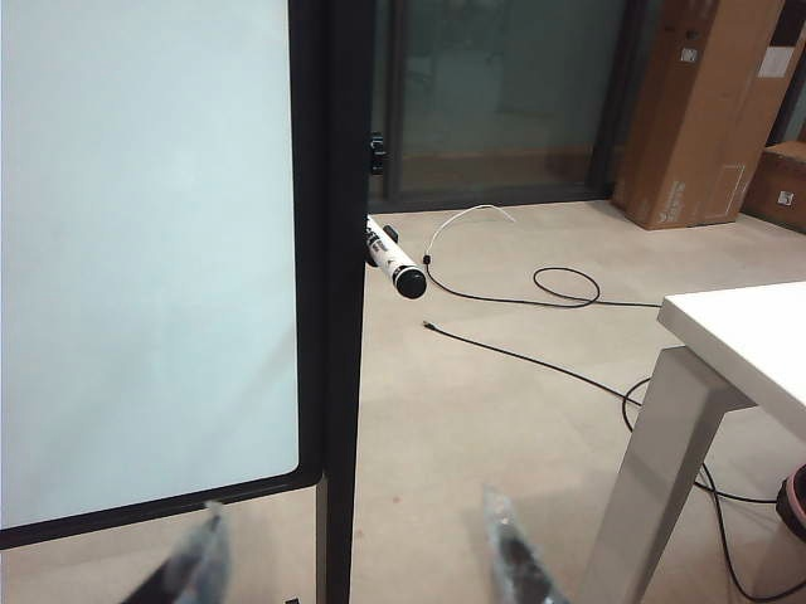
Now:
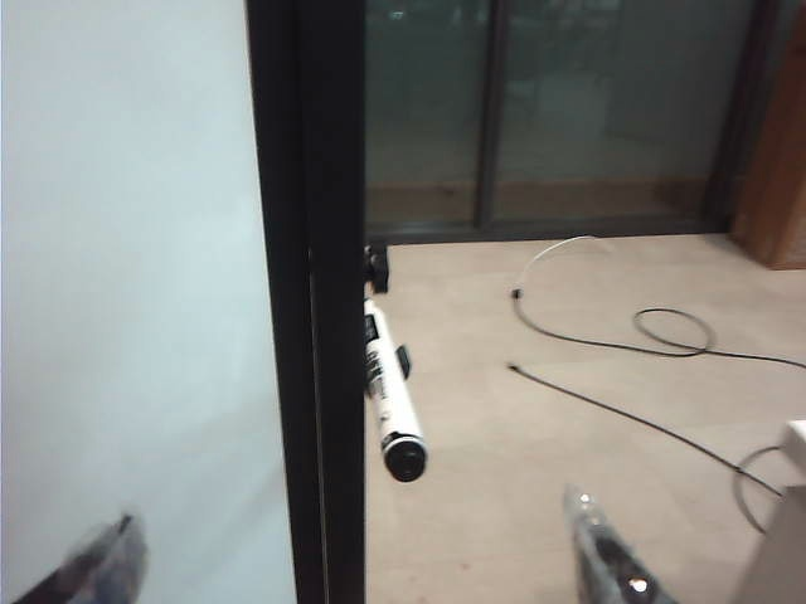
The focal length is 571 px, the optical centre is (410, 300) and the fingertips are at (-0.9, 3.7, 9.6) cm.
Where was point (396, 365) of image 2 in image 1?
[386, 236]
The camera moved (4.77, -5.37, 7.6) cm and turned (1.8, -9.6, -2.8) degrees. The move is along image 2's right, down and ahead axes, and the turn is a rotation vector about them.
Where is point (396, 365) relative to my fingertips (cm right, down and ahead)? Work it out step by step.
In image 1: (386, 236)
Lens distortion: small
With the camera's turn undone = (386, 236) rotated by (-1.8, 9.6, 2.8) degrees = (485, 255)
Disparity in y = 255 - 365 = -110 px
Pixels from centre = 255 - 300 = -45 px
Depth = (focal length * move down - pixels from centre * move ahead) / disparity = (571 * (-5.37) - (-45) * 7.6) / (-110) = (-3066.27 - (-342)) / (-110) = -2724.27 / (-110) = 24.8 cm
Right of the camera = (x - centre x) * depth / focal length = (396 - 410) * 24.8 / 571 = -0.6 cm
Down from the camera = (y - centre y) * depth / focal length = (365 - 300) * 24.8 / 571 = 2.8 cm
Offset = (right, down, depth) - fingertips = (-0.6, 2.8, 24.8) - (-0.9, 3.7, 9.6) = (0.3, -0.9, 15.2) cm
Between the fingers? no
